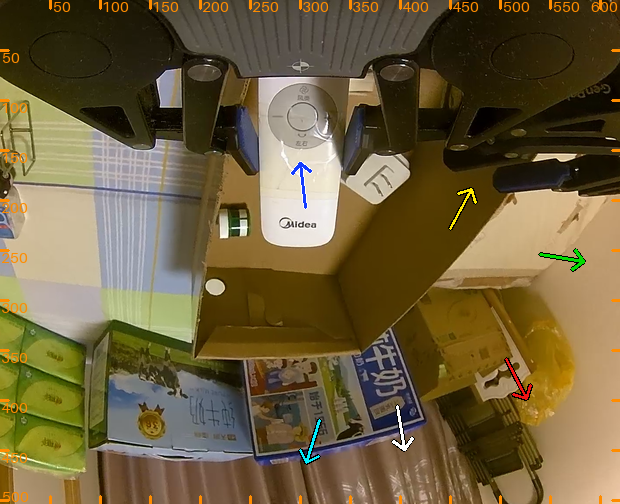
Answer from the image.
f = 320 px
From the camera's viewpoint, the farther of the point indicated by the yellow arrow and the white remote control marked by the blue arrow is the point indicated by the yellow arrow.
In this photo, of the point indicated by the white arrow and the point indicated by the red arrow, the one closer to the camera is the point indicated by the red arrow.
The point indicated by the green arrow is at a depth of 115.6 centimeters.
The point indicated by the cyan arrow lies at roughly 126.5 centimeters from the camera.
